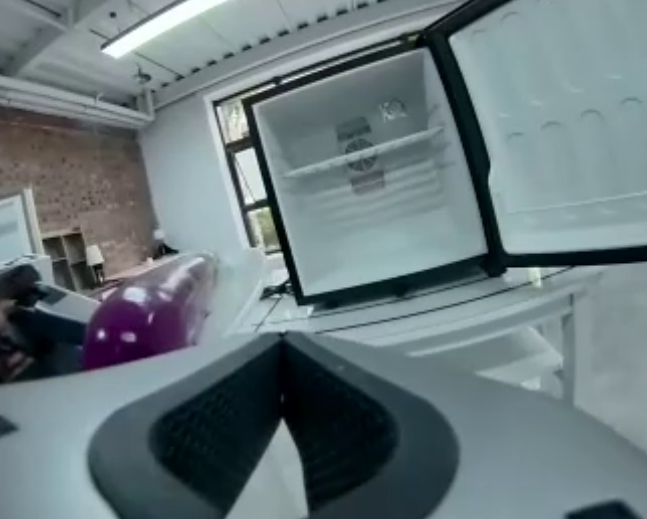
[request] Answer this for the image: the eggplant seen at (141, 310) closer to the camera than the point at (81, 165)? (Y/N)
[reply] Y
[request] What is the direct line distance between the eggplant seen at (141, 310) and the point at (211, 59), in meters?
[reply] Around 3.92 metres.
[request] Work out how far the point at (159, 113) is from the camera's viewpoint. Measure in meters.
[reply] Looks like 3.33 metres.
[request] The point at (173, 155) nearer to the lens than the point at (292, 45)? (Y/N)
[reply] N
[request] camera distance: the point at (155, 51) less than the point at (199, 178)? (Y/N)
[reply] Y
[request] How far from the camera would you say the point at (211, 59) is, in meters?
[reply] 2.96 metres, roughly.
